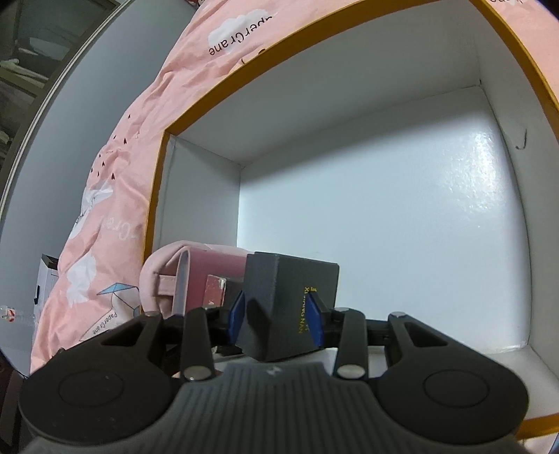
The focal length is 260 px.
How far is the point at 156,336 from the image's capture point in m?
0.074

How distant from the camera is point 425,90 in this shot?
17.2 centimetres

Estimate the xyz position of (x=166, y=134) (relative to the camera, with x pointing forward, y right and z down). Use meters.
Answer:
(0.247, -0.115, -0.108)

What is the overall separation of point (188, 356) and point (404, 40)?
8.43 inches

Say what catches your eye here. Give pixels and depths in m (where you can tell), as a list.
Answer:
- orange-rimmed white box (314, 45): 0.148 m
- maroon box (215, 290): 0.179 m
- white carton (47, 279)
- dark grey box (287, 307): 0.150 m

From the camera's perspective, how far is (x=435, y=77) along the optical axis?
154 millimetres

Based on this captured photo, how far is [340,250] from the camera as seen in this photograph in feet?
0.717

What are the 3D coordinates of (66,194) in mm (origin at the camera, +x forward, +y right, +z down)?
(1043, -1100, -217)

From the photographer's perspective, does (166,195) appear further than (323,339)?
Yes

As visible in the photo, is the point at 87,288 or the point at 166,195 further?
the point at 87,288

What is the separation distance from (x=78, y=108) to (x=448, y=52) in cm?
160.4

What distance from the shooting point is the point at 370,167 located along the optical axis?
0.698 ft

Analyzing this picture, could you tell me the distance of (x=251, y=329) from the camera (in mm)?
149

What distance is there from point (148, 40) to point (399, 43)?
1866 millimetres

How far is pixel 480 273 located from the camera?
0.140 m

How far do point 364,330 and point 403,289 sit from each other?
118mm

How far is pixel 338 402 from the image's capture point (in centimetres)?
4.6

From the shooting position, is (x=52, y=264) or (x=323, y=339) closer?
(x=323, y=339)
